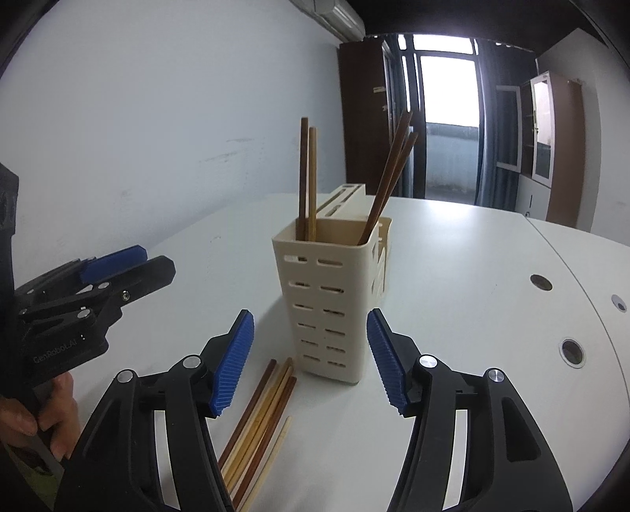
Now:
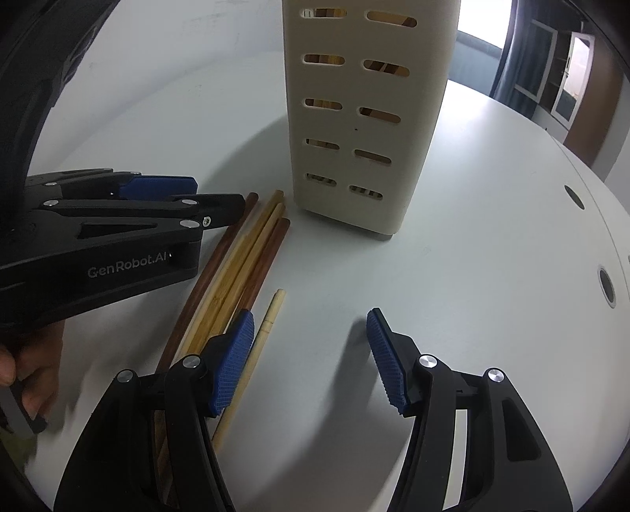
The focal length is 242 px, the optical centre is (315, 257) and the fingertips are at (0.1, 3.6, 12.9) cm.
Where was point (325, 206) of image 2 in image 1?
[316, 365]
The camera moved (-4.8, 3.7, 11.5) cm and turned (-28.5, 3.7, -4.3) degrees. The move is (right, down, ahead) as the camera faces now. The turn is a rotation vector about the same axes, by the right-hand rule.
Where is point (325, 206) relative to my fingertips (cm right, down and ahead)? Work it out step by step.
In image 1: (316, 365)
Lens distortion: too large to triangulate
Depth by eye: about 14.6 cm
Right of the camera = (x - centre x) * depth / focal length = (325 - 315) * 14.6 / 242 = 0.6 cm
Down from the camera = (y - centre y) * depth / focal length = (206 - 257) * 14.6 / 242 = -3.1 cm
From the fingertips = (right, down, depth) - fingertips = (0.6, -3.1, 14.6) - (0.1, 3.6, 12.9) = (0.5, -6.7, 1.7) cm
Between the fingers? no
